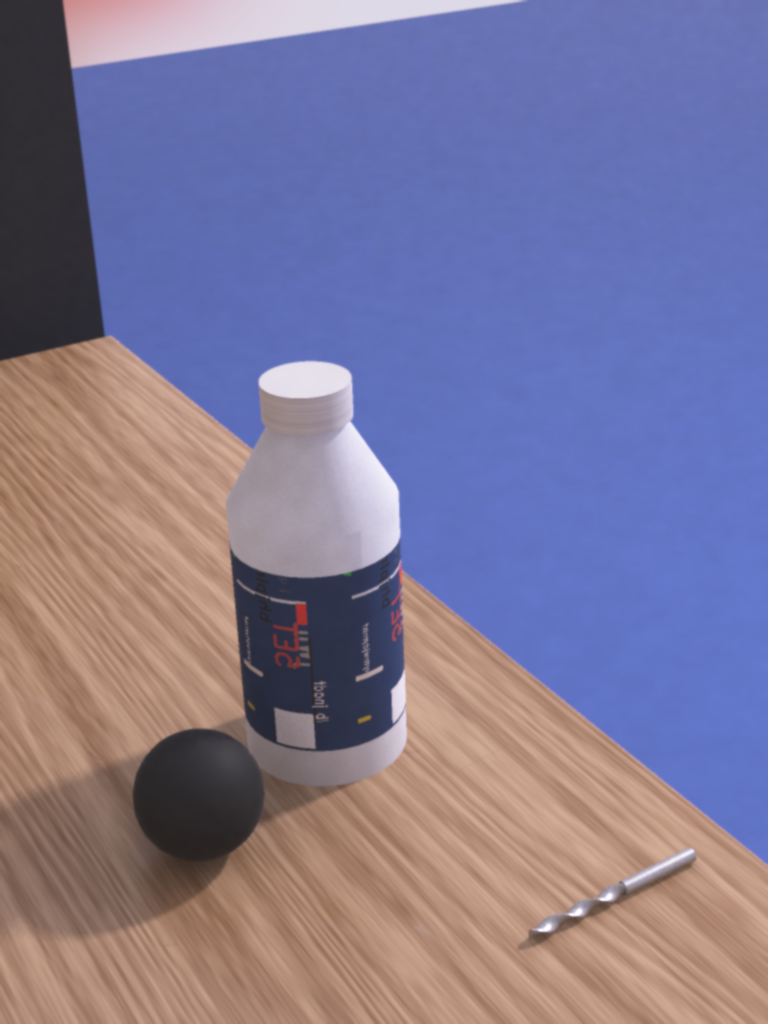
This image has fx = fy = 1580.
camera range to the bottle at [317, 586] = 20.2 inches
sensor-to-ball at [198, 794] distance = 19.5 inches
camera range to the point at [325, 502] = 19.9 inches
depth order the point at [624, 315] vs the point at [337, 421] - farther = The point at [624, 315]
